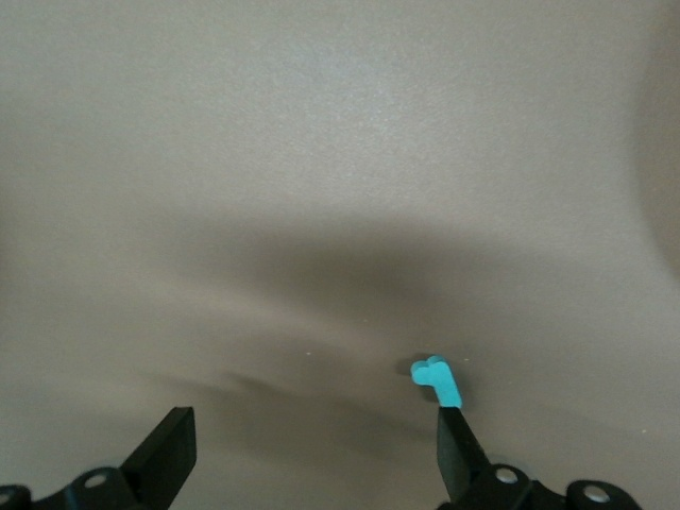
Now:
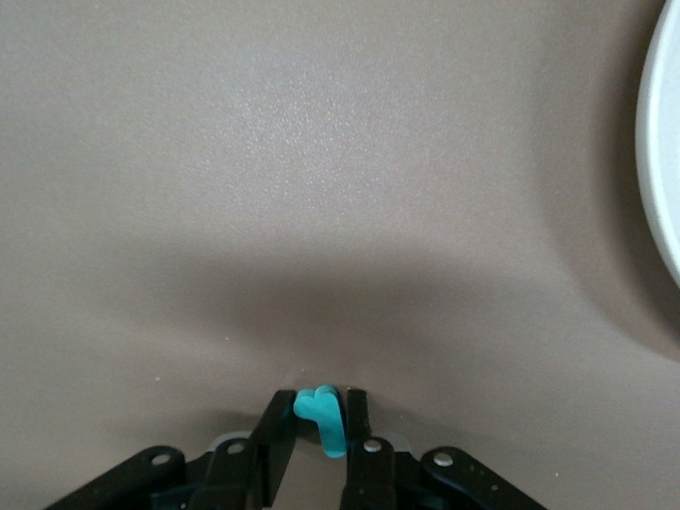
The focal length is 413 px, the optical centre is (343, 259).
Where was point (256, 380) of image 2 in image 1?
[390, 353]
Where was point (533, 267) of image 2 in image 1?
[631, 254]
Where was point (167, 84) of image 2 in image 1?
[316, 108]
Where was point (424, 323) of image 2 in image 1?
[533, 304]
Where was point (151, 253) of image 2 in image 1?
[303, 250]
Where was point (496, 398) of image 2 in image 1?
[594, 367]
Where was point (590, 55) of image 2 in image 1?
out of view
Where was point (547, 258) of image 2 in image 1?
[644, 246]
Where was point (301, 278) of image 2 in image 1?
[428, 269]
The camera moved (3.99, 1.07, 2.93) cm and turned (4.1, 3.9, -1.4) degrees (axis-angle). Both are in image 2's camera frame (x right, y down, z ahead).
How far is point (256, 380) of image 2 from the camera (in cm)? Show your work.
Same point in image 1: (390, 353)
Lens distortion: small
Without the rotation = (390, 353) rotated by (-4.1, -3.9, 1.4) degrees = (360, 385)
Disparity in x = 360 − 256 = 104 px
Pixels from centre = 360 − 343 = 17 px
Depth = (focal length × move right − pixels from centre × move ahead) ÷ disparity = (413 × 3.99 − 17 × 2.93) ÷ 104 = (1647.87 − 49.81) ÷ 104 = 1598.06 ÷ 104 = 15.4 cm
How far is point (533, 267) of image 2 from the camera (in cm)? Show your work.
Same point in image 1: (631, 254)
Lens distortion: small
Without the rotation = (631, 254) rotated by (-4.1, -3.9, 1.4) degrees = (591, 290)
Disparity in x = 591 − 533 = 58 px
Pixels from centre = 591 − 343 = 248 px
Depth = (focal length × move right − pixels from centre × move ahead) ÷ disparity = (413 × 3.99 − 248 × 2.93) ÷ 58 = (1647.87 − 726.64) ÷ 58 = 921.23 ÷ 58 = 15.9 cm
